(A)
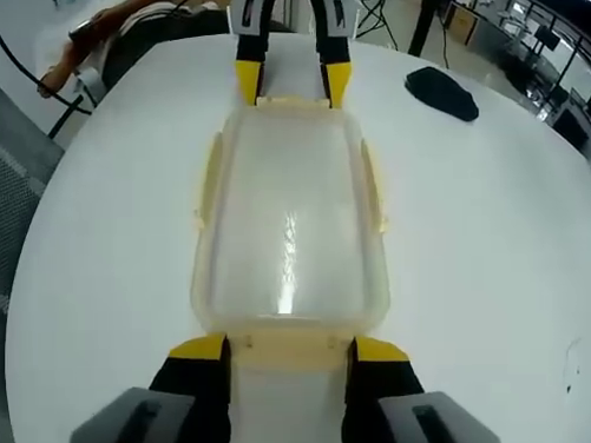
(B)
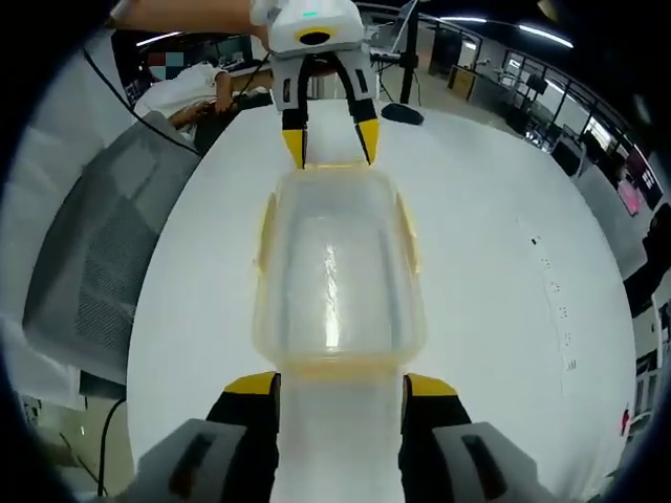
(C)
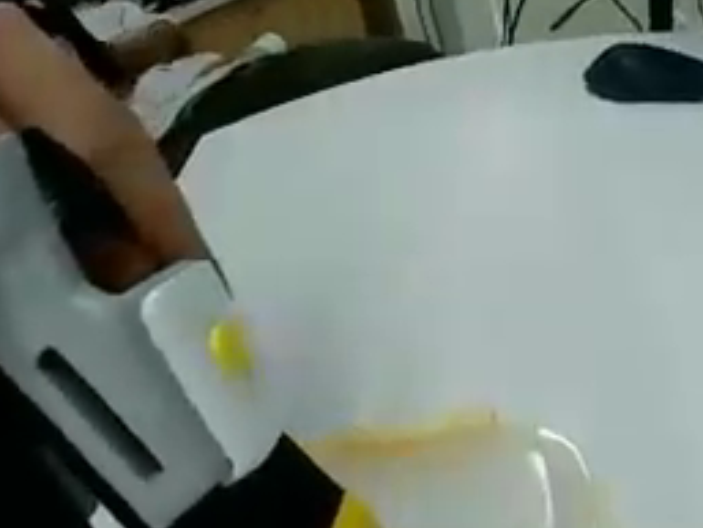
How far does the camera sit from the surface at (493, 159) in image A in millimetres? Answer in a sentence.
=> By my estimate, the surface at (493, 159) in image A is 213 mm from the camera.
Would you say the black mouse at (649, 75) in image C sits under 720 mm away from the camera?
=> Yes.
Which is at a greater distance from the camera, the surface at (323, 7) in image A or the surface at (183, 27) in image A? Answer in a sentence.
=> Of the surface at (323, 7) in image A and the surface at (183, 27) in image A, the more distant from the viewpoint is the surface at (183, 27) in image A.
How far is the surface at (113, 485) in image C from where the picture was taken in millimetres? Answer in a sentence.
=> Measured from the camera, the surface at (113, 485) in image C is 79 mm away.
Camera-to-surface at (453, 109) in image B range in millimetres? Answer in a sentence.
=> From where the picture was taken, the surface at (453, 109) in image B is about 2422 mm away.
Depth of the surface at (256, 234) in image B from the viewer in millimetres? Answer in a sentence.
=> The distance between the lens and the surface at (256, 234) in image B is 250 mm.
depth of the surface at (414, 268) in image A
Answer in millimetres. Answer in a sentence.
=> The estimated depth of the surface at (414, 268) in image A from the camera is 150 mm.
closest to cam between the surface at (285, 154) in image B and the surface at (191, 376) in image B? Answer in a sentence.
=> Between the surface at (285, 154) in image B and the surface at (191, 376) in image B, the lens is nearest to the surface at (191, 376) in image B.
